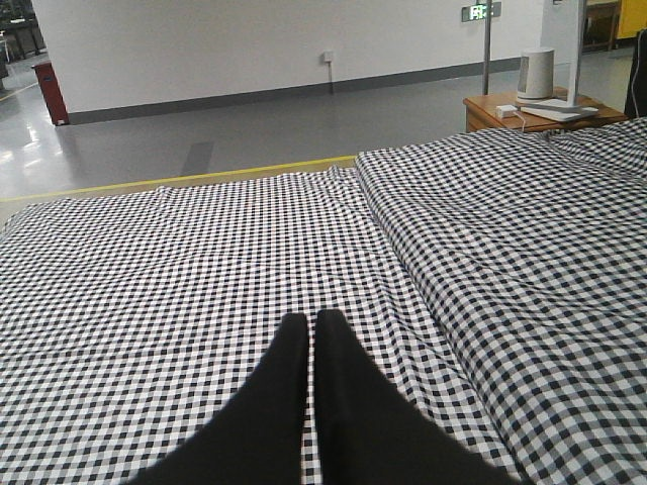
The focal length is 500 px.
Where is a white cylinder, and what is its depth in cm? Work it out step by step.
Position in the image: (538, 61)
Edges: (535, 47), (535, 99)
Span in the image = 99 − 47 = 52 px
Real span ≈ 18.1 cm
Distance from the camera = focal length × real span / span in the image = 500 × 18.1 / 52 = 174.0 cm
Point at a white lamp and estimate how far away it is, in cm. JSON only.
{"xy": [558, 110], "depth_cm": 170.8}
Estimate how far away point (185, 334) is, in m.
0.843
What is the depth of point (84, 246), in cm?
120.8
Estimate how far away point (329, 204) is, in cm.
126.2
